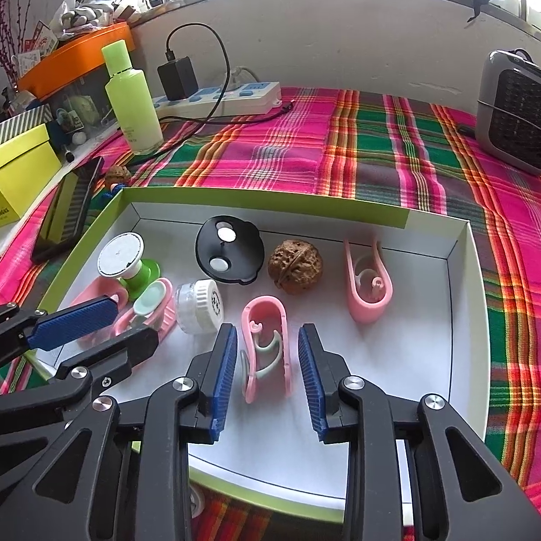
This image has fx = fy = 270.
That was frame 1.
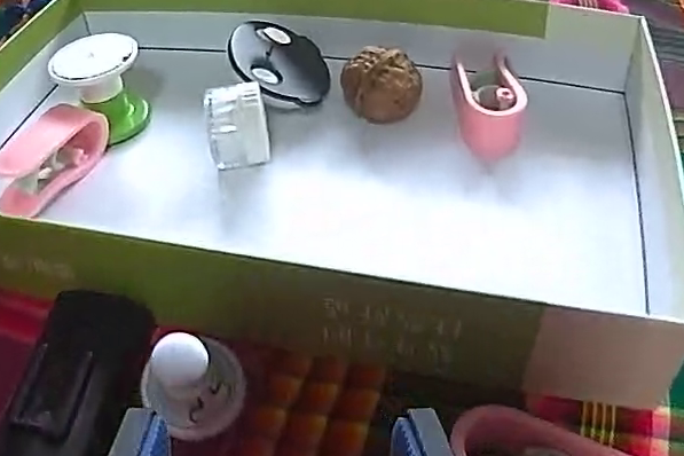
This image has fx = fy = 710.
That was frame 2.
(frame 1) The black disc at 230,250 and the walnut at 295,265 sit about 4.2 centimetres from each other.
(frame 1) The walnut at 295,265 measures 2.8 centimetres across.
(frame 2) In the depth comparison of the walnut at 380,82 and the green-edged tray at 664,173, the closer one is the green-edged tray.
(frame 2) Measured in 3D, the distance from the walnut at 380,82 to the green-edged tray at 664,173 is 9.9 centimetres.
